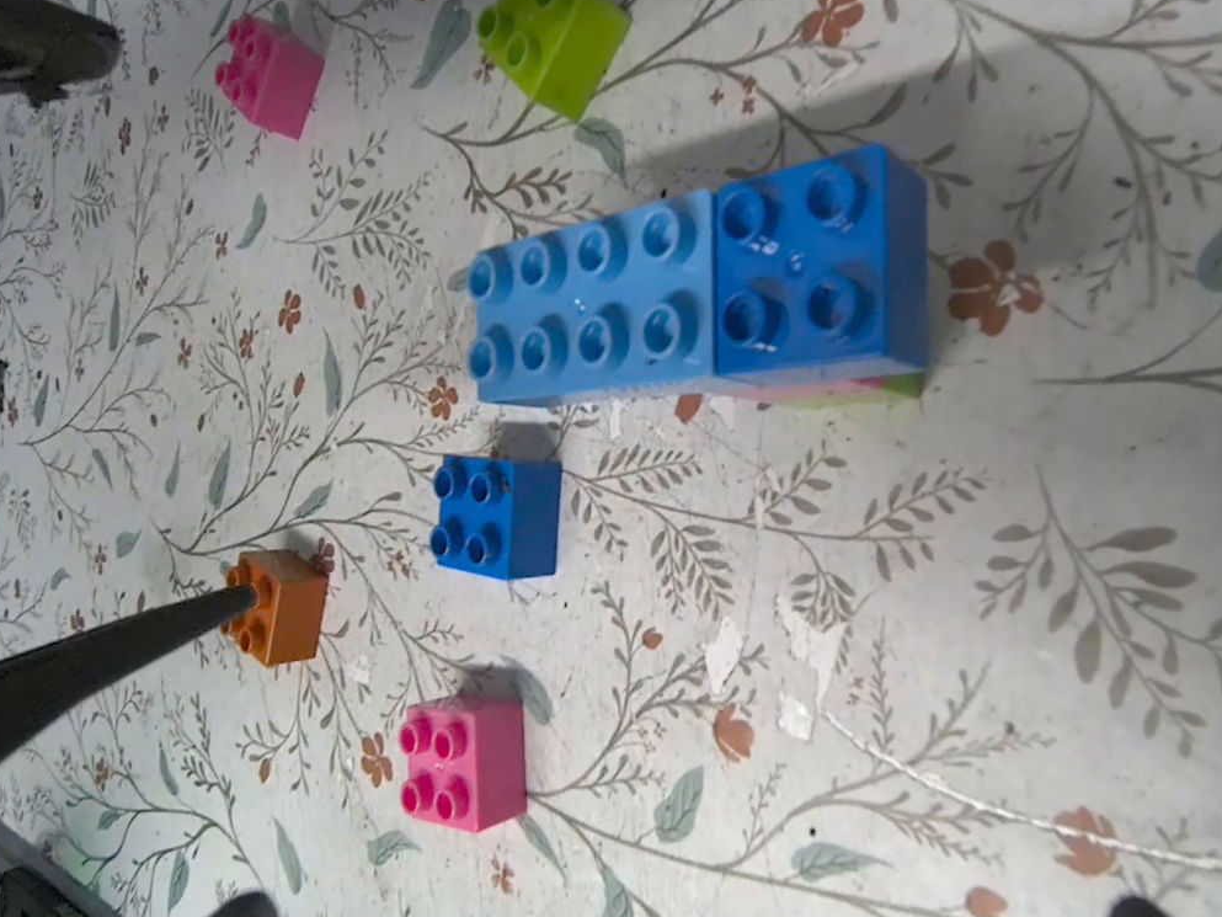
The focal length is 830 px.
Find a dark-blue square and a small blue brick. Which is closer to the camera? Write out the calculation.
Dark-blue square: at (816, 257), depth ≈ 13.5 cm
Small blue brick: at (496, 516), depth ≈ 23.4 cm
Compare the depths: 13.5 < 23.4
Answer: dark-blue square
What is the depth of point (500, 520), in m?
0.233
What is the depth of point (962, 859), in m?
0.175
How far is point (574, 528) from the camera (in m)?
0.243
